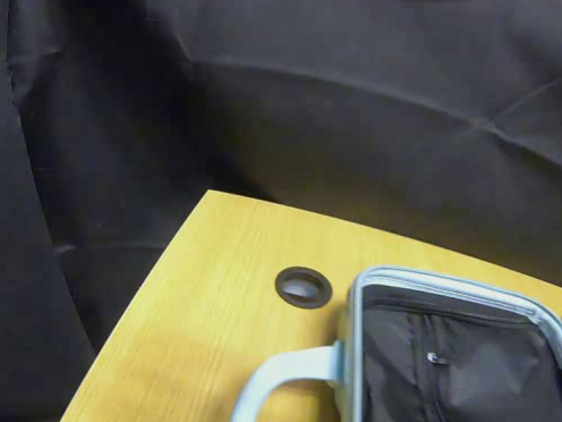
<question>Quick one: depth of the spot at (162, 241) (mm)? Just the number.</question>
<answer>469</answer>
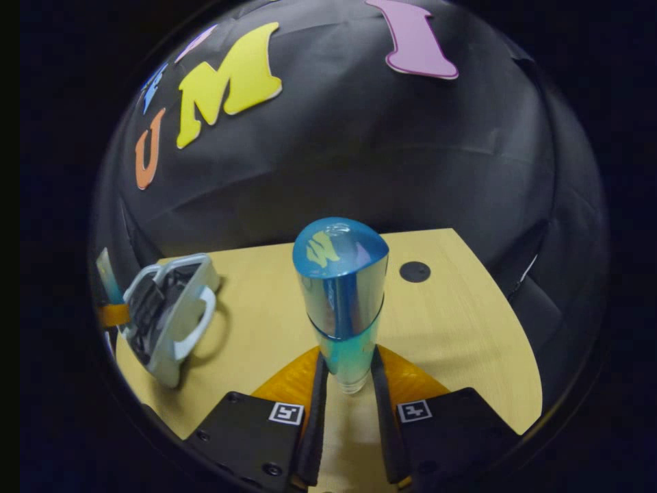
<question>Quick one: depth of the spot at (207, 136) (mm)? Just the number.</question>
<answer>403</answer>
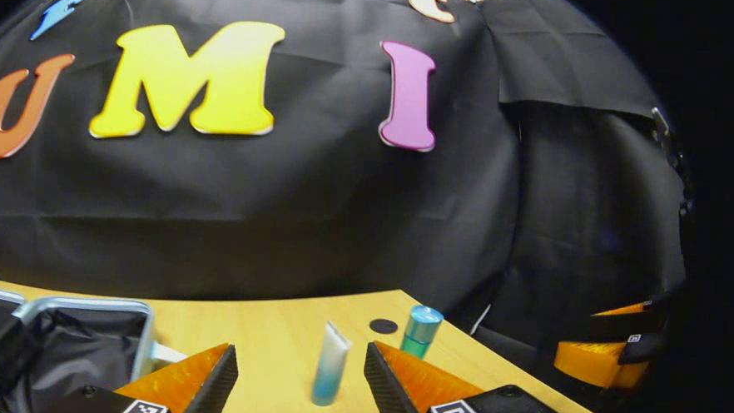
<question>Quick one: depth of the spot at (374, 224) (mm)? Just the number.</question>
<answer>580</answer>
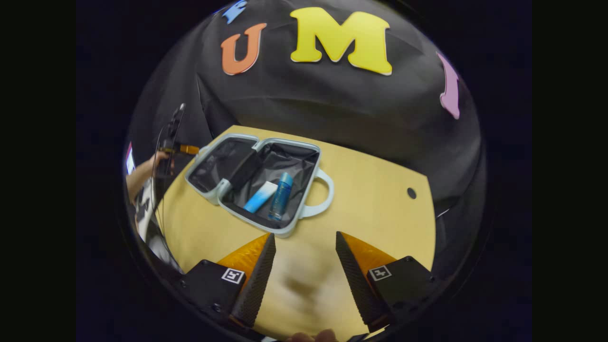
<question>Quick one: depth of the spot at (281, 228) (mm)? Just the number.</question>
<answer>301</answer>
